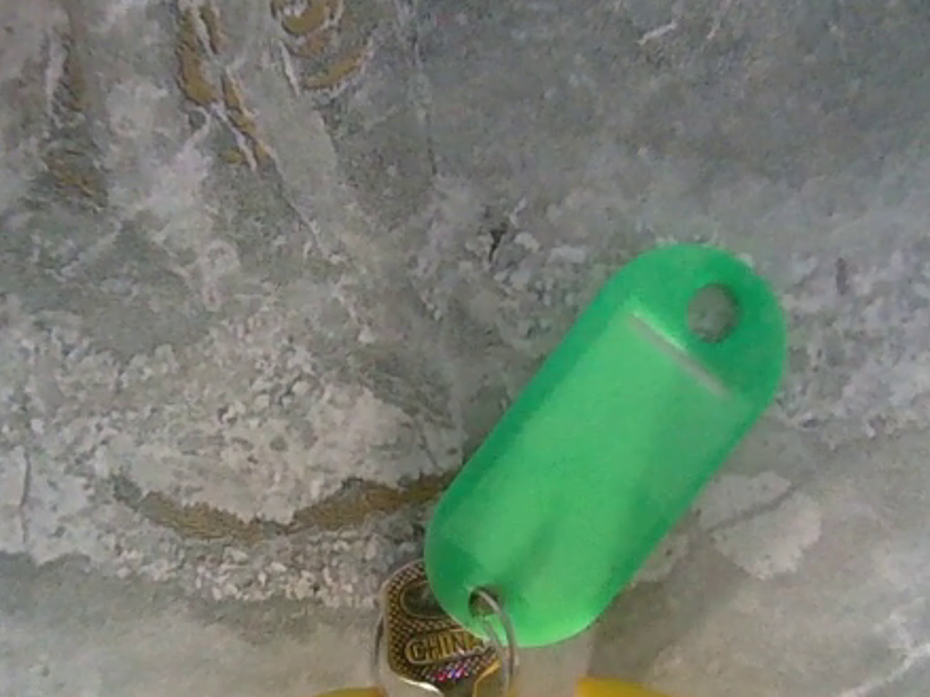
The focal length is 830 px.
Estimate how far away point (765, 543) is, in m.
0.092
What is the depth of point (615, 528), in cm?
8.9
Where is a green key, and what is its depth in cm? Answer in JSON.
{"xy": [609, 454], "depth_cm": 8.8}
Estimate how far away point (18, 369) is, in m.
0.093
